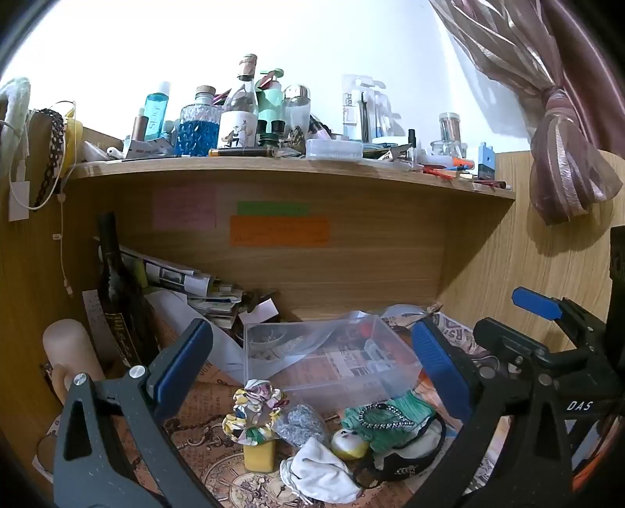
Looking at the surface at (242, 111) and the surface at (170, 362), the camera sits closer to the surface at (170, 362).
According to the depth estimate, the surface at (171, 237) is 0.44 m from the camera.
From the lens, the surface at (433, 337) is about 0.09 m away.
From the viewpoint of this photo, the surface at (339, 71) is 0.45 m away.
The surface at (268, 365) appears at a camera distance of 0.39 m.
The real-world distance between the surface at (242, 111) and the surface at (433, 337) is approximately 0.31 m.
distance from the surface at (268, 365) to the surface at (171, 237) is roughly 0.32 m
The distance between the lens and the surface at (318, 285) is 0.53 m.
